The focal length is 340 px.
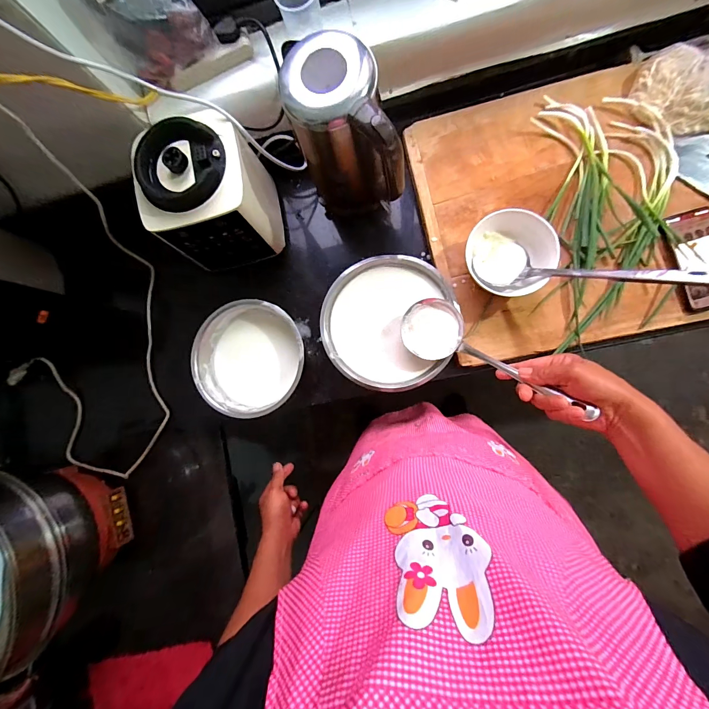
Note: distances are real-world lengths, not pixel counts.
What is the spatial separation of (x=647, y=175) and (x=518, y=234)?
9.70 inches

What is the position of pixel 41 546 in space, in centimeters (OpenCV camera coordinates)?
(-46.0, 28.1, 49.8)

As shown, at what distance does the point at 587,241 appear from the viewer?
562mm

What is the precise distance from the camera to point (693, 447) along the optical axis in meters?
0.356

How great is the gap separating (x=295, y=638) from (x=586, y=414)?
1.293 ft

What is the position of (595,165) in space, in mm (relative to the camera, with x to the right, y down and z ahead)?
(408, -319, 573)

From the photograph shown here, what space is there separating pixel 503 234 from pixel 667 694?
1.865 ft

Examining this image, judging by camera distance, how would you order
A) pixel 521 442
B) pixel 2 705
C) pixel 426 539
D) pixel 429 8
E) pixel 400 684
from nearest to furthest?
pixel 400 684 < pixel 426 539 < pixel 429 8 < pixel 2 705 < pixel 521 442

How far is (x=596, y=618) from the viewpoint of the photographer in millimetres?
202

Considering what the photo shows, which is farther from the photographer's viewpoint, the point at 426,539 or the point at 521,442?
the point at 521,442

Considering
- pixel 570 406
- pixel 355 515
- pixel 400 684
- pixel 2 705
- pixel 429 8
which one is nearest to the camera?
pixel 400 684

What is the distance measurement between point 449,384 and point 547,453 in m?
0.447

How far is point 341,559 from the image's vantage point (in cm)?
26.9

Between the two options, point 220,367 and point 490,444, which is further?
point 220,367

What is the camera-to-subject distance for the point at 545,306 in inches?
23.55

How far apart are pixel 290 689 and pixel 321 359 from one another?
533 mm

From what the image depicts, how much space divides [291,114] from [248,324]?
352 mm

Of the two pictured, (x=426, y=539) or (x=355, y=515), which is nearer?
(x=426, y=539)

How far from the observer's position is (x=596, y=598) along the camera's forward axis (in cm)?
21.9

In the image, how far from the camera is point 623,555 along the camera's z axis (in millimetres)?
1267

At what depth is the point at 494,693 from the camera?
16.7 cm

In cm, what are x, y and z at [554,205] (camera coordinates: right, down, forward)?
(34.4, -25.7, 58.3)

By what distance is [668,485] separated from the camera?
14.17 inches
